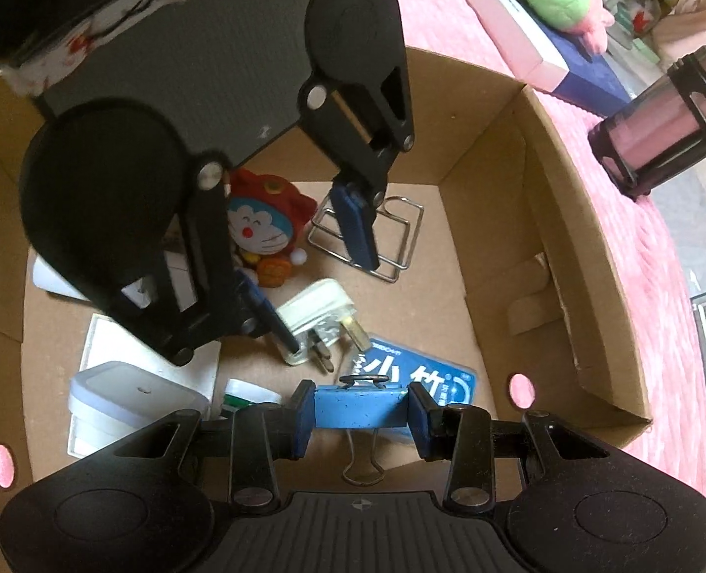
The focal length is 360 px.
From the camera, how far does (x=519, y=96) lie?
7.13 inches

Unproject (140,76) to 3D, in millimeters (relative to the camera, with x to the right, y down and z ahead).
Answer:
(-42, -42, 56)

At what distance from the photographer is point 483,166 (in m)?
0.217

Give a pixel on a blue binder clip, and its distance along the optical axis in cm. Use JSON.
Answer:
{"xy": [360, 407], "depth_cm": 12.3}

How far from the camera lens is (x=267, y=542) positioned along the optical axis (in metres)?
0.044

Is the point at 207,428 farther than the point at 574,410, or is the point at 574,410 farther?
the point at 574,410

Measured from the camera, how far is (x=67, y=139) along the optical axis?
0.051 m

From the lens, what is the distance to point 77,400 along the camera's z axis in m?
0.105

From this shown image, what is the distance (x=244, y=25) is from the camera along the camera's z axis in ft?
0.217

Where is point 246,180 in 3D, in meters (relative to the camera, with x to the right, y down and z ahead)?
(-0.054, -0.054, 0.178)

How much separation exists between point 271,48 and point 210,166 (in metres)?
0.033

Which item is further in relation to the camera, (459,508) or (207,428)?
(207,428)

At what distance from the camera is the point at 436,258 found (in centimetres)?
24.4

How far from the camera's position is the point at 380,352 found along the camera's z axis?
184 mm

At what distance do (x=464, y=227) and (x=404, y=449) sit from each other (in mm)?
148

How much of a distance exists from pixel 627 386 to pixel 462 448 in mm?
113

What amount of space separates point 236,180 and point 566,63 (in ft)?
1.598

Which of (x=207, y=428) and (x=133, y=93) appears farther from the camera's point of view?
(x=207, y=428)
